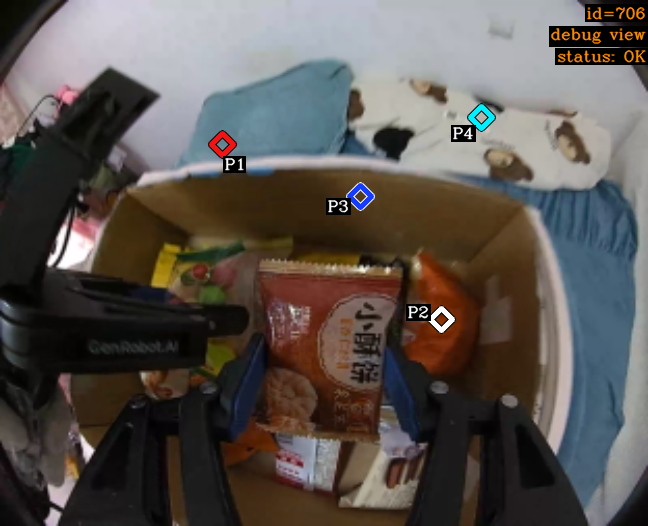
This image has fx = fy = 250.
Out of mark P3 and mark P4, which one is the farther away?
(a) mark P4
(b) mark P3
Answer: a
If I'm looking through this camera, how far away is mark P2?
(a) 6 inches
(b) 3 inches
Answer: a
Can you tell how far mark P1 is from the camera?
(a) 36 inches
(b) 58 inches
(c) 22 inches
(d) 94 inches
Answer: a
